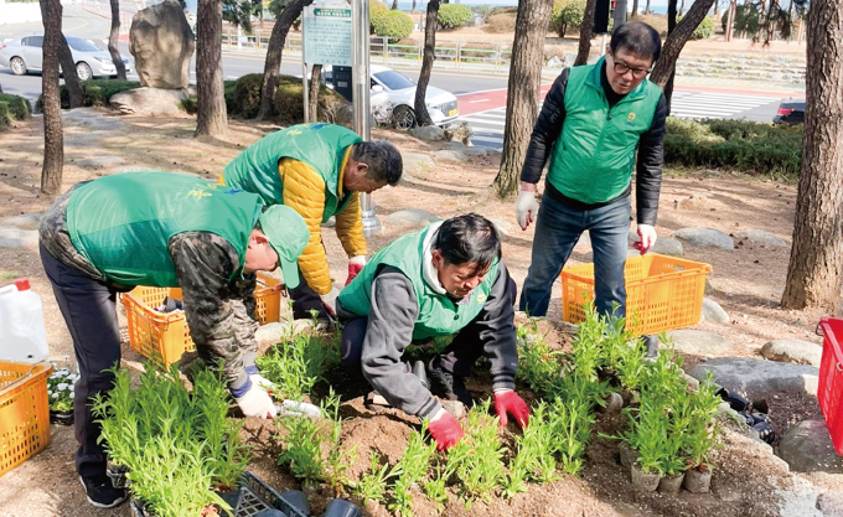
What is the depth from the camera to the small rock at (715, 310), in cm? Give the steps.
Edges: (702, 315), (729, 315)
Real size across the view ≈ 19.3 cm
Apparent size = 729 - 702 = 27 px
Focal length ≈ 770 px
Depth = focal length · real size / apparent size = 770 · 19.3 / 27 = 550.4 cm
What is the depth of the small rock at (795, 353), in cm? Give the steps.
Edges: (761, 347), (821, 357)
Real size across the view ≈ 37.1 cm
Apparent size = √((821 - 761)² + (357 - 347)²) = 61 px
Depth = focal length · real size / apparent size = 770 · 37.1 / 61 = 468.3 cm
